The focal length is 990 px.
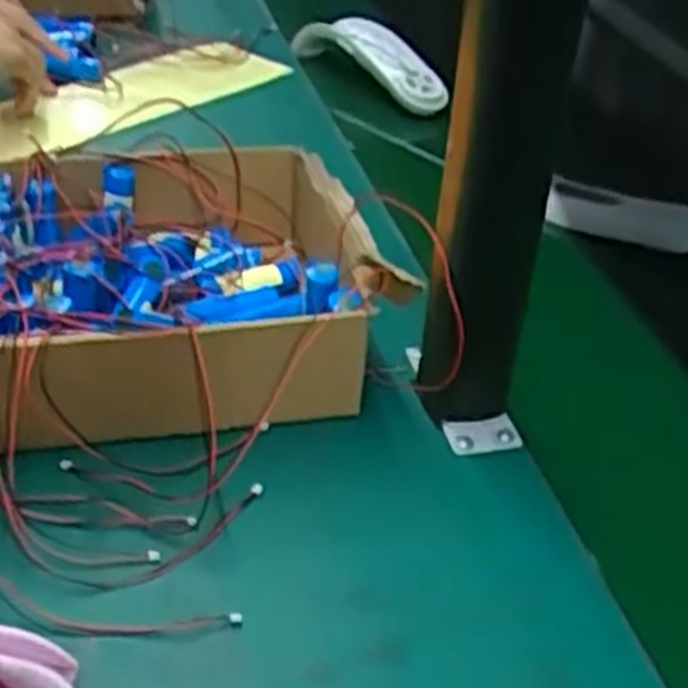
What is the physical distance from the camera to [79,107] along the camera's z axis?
85.5 cm

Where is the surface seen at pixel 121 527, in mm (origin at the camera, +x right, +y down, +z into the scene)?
(-108, 89, 479)

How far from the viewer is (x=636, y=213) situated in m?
0.75

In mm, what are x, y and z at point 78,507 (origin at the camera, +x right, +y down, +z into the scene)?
(-129, 79, 482)

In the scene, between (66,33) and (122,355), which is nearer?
(122,355)

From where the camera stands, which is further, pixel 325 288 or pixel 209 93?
pixel 209 93

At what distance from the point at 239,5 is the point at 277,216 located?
55.9cm

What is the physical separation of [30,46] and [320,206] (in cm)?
32.6

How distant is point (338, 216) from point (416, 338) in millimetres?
87

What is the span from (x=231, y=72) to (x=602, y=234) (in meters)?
0.38

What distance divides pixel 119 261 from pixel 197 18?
69.5 centimetres

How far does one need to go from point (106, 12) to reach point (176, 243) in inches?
16.72

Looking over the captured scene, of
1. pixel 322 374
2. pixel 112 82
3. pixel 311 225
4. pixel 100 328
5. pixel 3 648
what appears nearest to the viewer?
pixel 3 648

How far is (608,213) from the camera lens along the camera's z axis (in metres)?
0.76

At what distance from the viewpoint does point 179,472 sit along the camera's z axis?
50.9 cm

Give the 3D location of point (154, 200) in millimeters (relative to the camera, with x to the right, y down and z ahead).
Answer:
(-118, -89, 627)

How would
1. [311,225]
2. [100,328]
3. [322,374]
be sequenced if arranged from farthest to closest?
[311,225]
[322,374]
[100,328]

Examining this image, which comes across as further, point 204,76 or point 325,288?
point 204,76

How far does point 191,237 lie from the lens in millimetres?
614

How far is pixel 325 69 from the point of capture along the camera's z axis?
3.262 ft

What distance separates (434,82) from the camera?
0.90 metres

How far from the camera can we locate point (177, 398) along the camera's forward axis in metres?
0.51

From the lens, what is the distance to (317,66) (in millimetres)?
1003
